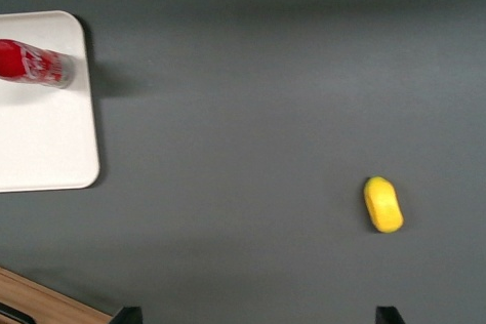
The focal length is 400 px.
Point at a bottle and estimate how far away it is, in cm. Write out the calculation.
Pixel: (13, 61)
Opposite edges: (5, 79), (13, 40)
Size in the image = √((13 - 5)² + (79 - 40)²) = 40 px
Physical size ≈ 4.8 cm
Distance = focal length × physical size / size in the image = 400 × 4.8 / 40 = 48.0 cm
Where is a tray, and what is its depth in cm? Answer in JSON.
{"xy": [18, 136], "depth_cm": 61.9}
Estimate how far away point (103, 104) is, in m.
0.610
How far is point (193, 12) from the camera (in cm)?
58.7
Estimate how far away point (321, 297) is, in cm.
64.8
